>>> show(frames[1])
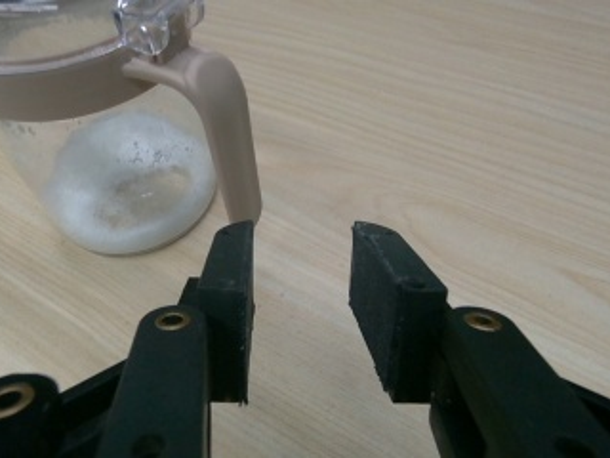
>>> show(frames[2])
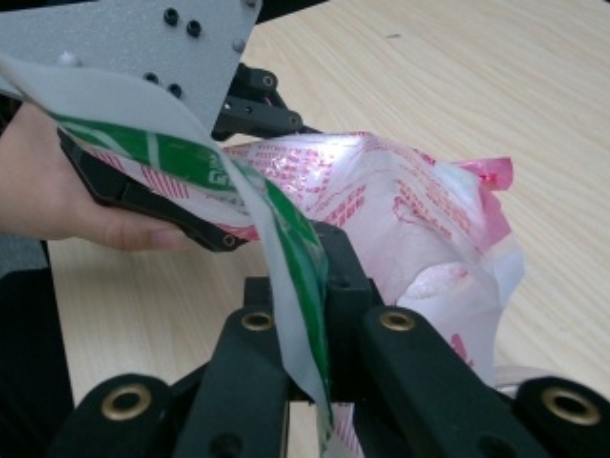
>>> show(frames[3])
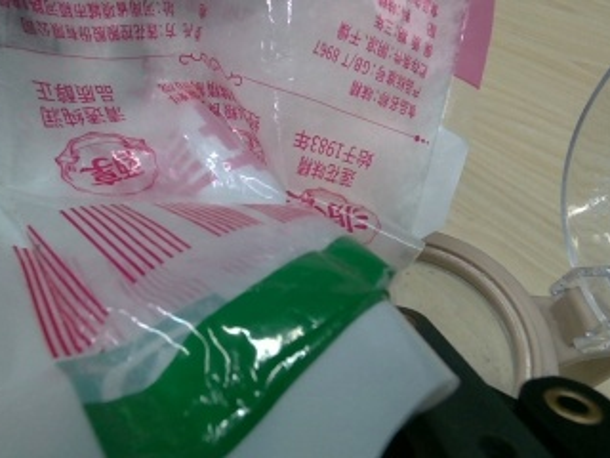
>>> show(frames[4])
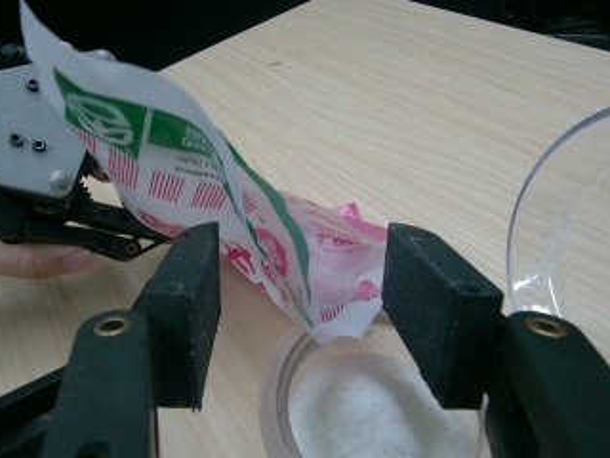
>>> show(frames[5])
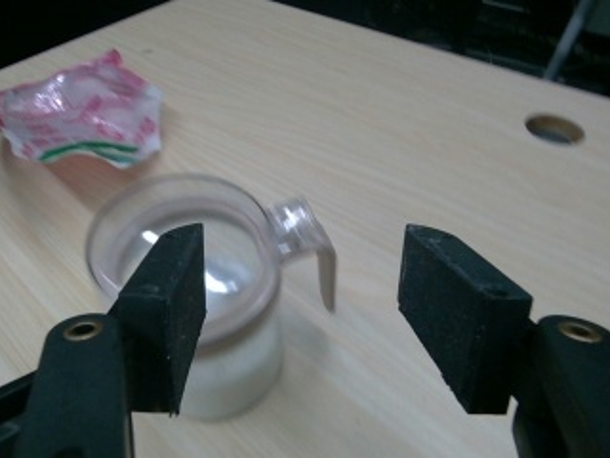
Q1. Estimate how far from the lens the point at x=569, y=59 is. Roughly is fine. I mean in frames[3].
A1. approximately 320 millimeters

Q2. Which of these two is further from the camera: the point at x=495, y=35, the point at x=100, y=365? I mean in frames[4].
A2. the point at x=495, y=35

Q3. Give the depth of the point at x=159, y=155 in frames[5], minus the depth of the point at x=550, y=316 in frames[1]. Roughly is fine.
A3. 197 millimeters

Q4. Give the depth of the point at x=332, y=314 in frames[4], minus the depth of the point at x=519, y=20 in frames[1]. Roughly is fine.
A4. -149 millimeters

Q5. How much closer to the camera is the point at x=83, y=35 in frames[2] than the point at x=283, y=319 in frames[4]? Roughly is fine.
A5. 159 millimeters

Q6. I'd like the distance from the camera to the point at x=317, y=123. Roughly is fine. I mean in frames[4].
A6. approximately 396 millimeters

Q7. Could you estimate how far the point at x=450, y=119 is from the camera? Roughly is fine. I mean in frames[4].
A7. approximately 381 millimeters

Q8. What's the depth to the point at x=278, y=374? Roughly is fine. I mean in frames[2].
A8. approximately 61 millimeters

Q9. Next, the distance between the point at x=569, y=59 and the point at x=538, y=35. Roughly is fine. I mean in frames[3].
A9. approximately 36 millimeters

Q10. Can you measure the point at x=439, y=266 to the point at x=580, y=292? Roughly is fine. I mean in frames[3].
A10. approximately 37 millimeters

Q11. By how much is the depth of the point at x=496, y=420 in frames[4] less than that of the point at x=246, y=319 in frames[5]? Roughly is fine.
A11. 88 millimeters

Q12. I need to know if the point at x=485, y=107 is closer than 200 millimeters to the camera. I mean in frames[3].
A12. no

